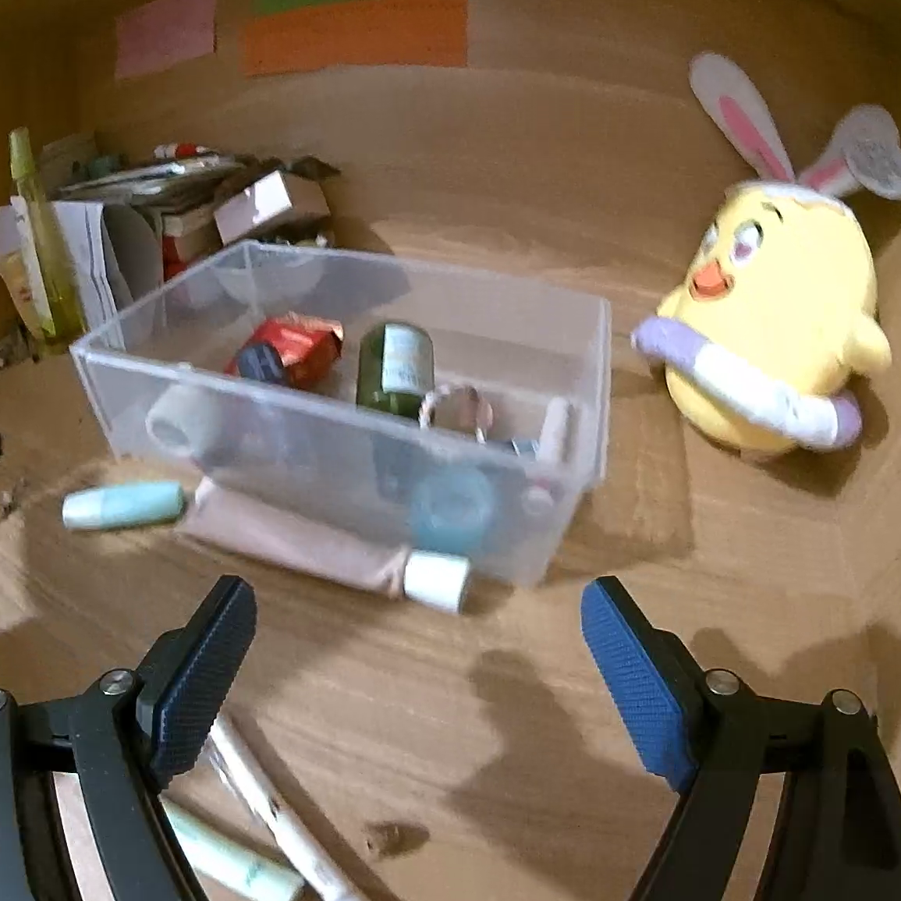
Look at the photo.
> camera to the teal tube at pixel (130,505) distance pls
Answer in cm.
about 21.3 cm
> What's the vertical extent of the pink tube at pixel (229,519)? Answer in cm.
about 2.1 cm
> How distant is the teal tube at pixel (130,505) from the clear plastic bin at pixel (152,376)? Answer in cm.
about 6.9 cm
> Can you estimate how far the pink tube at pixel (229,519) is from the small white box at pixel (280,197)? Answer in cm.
about 25.3 cm
